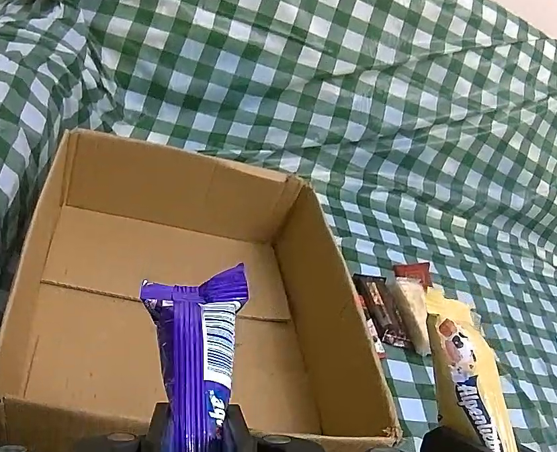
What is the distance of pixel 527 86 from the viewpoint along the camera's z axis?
89.0 cm

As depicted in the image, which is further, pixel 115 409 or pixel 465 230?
pixel 465 230

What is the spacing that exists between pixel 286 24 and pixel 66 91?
0.371 metres

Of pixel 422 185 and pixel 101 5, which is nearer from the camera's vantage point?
pixel 101 5

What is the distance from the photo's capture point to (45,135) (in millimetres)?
509

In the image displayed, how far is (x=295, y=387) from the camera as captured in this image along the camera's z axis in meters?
0.459

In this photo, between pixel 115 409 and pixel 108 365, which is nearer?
pixel 115 409

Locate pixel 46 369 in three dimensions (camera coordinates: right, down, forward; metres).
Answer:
(-0.188, 0.115, 0.365)

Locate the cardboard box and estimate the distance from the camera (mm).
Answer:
(107, 344), 414 mm

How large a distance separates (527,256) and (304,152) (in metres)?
0.531

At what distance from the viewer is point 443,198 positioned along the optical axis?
3.047ft

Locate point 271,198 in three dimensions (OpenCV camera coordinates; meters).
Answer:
(-0.008, -0.032, 0.583)

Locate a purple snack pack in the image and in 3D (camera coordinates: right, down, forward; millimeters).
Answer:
(197, 383), at (-22, 45, 135)

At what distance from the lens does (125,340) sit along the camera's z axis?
0.426 metres

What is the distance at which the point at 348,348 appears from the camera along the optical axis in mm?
418

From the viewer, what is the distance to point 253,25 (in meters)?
0.760

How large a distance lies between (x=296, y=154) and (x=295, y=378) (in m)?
0.447

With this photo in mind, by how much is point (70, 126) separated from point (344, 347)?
454 millimetres

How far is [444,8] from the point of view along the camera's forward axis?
2.653 feet
